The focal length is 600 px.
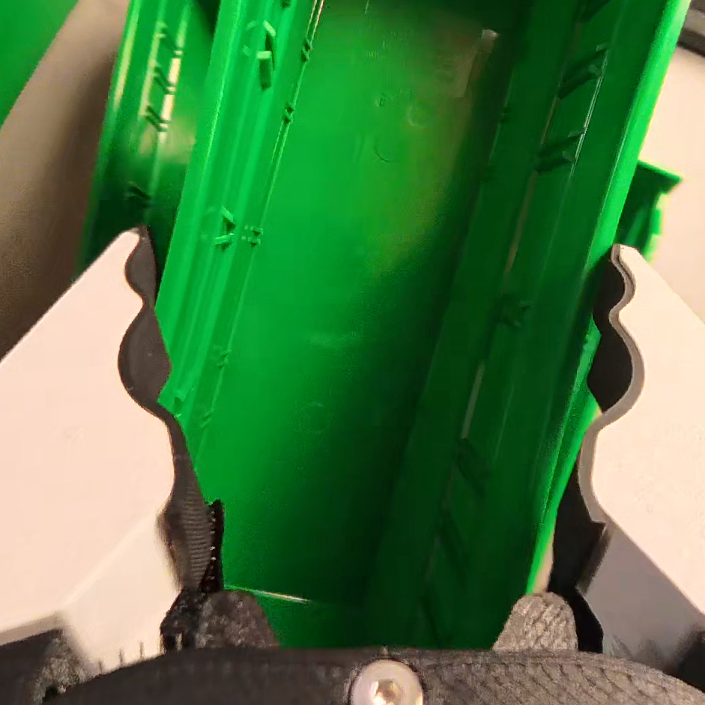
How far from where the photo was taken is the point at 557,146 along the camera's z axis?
166mm

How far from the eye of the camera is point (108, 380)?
0.091 m

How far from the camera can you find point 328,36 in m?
0.207

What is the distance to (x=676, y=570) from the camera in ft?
0.217

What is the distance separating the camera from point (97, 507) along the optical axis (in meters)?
0.074

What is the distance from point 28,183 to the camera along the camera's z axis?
0.409m
